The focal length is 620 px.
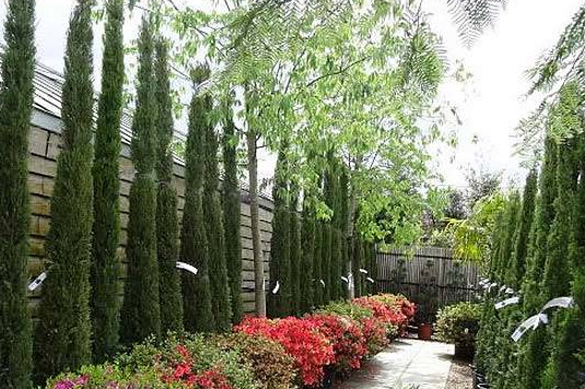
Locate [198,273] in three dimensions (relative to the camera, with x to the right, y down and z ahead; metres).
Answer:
(-0.86, 0.73, 5.75)

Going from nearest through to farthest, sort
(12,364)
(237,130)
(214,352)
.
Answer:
(12,364) < (214,352) < (237,130)

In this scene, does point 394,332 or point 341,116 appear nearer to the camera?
point 341,116

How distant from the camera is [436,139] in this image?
10633 mm

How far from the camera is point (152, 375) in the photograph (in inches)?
138

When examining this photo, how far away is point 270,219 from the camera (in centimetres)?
972

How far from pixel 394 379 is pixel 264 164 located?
11.5 feet

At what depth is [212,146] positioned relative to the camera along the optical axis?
637cm

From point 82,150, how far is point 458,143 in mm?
8164

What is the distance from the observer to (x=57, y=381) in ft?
10.7

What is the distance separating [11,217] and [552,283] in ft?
9.87

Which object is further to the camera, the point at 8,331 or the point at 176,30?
the point at 176,30

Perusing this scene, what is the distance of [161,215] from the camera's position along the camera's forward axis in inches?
212

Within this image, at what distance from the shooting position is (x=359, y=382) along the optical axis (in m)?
7.99

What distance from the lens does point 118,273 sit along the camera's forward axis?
4.47 m

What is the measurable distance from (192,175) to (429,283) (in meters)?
10.8

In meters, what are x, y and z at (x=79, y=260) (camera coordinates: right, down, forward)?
(-1.34, 0.41, 3.92)

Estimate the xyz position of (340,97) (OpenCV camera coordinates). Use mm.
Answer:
(532, -1070, 6882)

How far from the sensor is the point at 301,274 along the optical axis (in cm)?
923

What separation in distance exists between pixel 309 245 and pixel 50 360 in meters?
5.99

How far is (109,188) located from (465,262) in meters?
11.3

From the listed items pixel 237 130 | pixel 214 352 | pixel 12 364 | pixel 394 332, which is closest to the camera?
pixel 12 364

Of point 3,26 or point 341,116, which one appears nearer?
point 3,26
